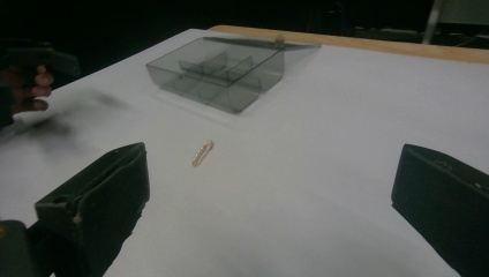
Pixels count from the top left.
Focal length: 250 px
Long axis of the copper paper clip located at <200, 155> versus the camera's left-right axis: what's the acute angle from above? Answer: Approx. 69°.
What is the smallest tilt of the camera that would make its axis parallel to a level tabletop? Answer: Approx. 40°.
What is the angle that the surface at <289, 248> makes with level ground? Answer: Approx. 0°.
